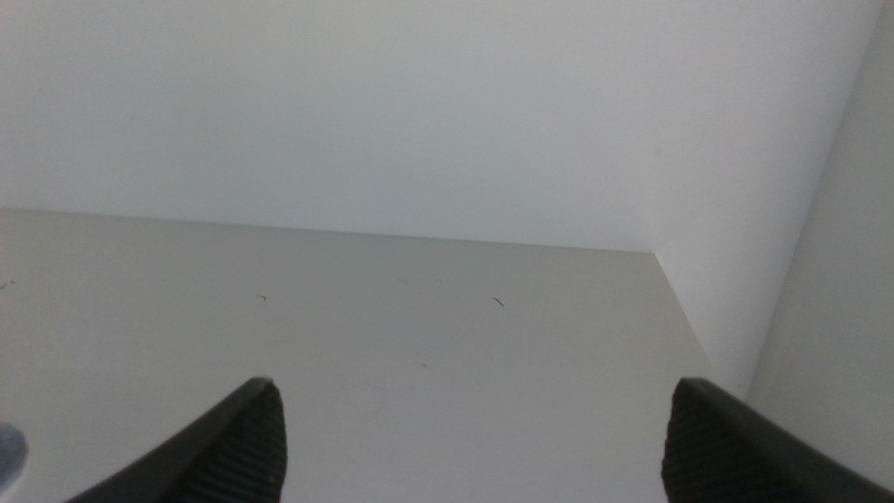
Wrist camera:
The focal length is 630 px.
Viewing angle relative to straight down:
62 deg
